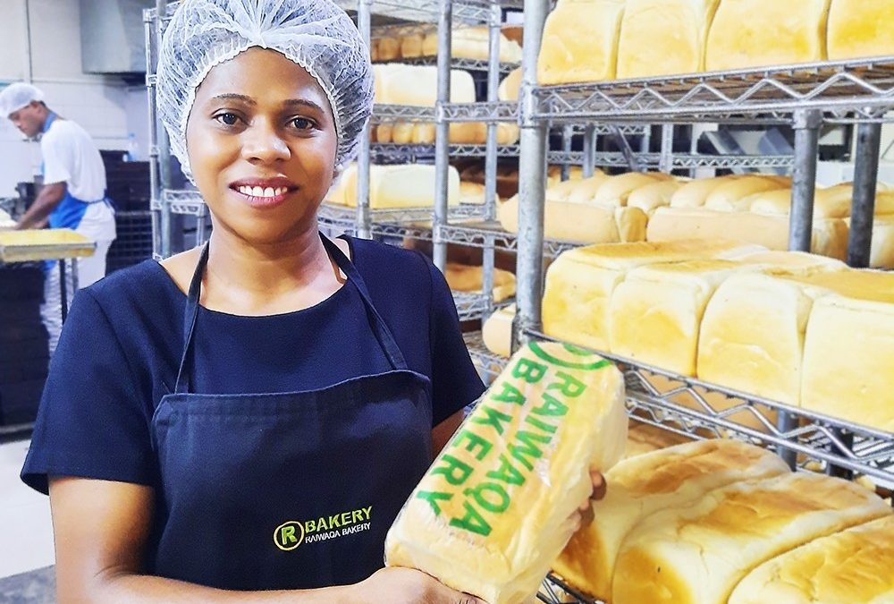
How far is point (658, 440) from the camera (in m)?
1.987
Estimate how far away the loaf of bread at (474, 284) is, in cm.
367.6
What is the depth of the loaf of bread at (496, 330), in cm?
244.7
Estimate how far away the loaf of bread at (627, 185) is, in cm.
261.6
